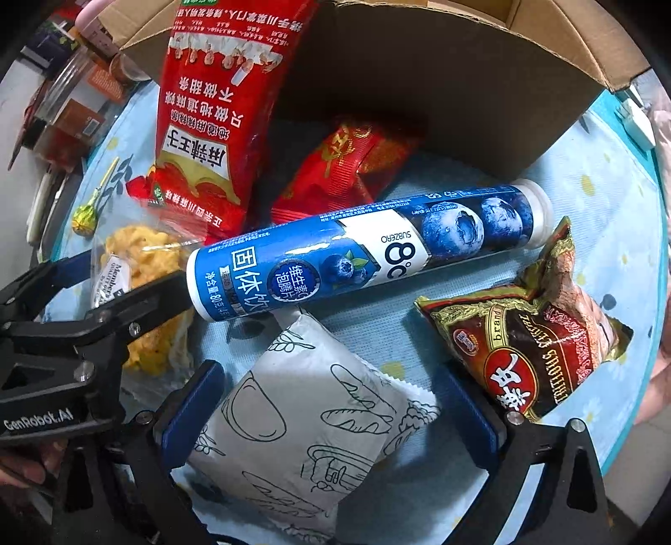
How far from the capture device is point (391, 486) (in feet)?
0.374

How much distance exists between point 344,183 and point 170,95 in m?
0.106

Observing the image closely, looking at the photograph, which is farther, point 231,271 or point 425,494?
point 425,494

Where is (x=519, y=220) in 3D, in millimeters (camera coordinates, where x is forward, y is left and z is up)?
(90, -85, 29)

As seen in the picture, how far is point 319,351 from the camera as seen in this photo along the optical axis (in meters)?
0.097

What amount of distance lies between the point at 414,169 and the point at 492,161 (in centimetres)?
4.6

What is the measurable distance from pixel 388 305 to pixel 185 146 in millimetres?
133

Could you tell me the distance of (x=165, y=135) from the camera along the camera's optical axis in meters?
0.103

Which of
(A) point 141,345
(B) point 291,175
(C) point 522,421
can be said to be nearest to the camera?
(C) point 522,421

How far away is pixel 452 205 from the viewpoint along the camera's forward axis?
90 millimetres

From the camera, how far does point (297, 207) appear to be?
0.113 m

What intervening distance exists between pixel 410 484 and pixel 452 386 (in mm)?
77

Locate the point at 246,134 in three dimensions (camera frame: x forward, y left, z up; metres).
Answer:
(0.093, 0.036, 0.065)

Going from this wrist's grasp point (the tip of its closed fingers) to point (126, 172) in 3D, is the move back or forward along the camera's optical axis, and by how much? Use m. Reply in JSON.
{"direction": "forward", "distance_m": 0.027}

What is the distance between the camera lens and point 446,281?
4.72 inches

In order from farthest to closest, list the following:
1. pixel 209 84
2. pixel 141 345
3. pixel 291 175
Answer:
pixel 291 175, pixel 141 345, pixel 209 84

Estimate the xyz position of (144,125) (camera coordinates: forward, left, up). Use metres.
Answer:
(0.158, 0.174, 0.150)

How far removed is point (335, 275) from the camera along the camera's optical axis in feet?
0.295

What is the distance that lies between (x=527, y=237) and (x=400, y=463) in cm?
13.5

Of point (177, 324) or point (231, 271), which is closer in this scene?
point (231, 271)

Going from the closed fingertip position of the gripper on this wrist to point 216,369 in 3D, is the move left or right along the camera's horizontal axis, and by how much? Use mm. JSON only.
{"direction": "left", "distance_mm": 50}

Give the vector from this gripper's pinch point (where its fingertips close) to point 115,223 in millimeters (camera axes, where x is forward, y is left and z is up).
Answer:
(24, 178, 88)

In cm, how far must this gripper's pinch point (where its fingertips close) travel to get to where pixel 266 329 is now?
3.7

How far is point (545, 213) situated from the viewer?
0.088m

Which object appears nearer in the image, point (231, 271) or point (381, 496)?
point (231, 271)

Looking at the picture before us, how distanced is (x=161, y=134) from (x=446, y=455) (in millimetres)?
242

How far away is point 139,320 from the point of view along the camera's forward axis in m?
0.086
